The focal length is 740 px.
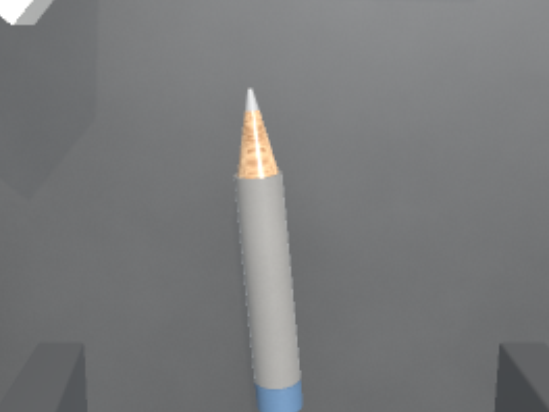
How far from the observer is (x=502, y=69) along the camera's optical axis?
0.678 feet

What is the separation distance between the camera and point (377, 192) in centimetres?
21.2

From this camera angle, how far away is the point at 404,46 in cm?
20.3

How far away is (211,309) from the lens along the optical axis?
0.712 ft

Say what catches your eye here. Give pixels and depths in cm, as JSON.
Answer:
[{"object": "marker", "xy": [267, 271], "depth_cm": 20.2}]

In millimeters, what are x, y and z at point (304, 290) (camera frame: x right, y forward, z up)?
(8, 218, -24)

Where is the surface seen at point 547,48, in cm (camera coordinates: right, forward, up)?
(7.5, 20.6, 4.3)

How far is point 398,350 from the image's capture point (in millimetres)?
224

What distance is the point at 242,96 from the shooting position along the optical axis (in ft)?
0.67

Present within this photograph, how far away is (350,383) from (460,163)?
0.235 ft

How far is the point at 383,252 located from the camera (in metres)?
0.22

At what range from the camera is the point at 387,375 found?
226 millimetres
